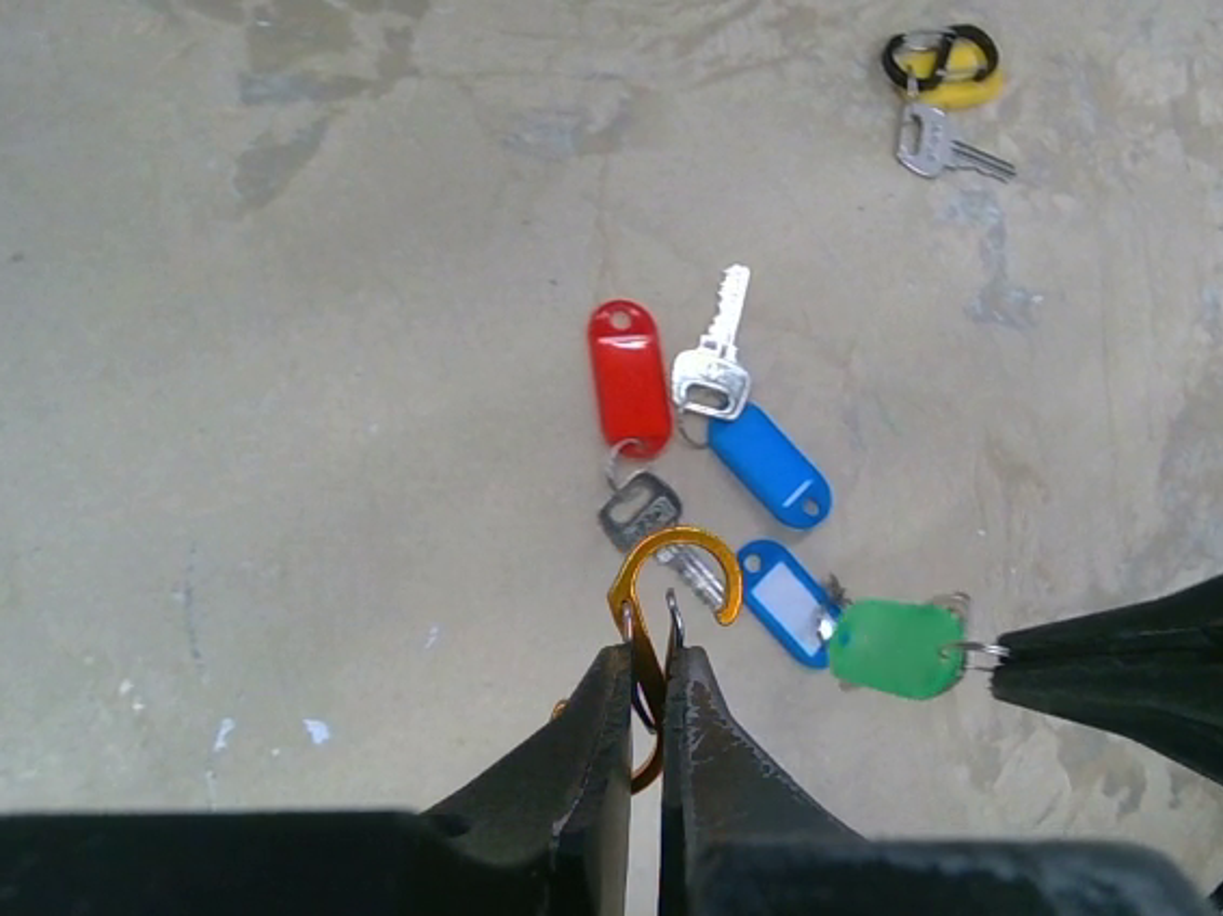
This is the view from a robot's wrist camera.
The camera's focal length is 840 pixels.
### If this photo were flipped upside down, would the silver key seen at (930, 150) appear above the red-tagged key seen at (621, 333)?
no

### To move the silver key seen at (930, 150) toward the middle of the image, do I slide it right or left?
left

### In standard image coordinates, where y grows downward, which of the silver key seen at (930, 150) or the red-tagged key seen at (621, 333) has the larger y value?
the red-tagged key

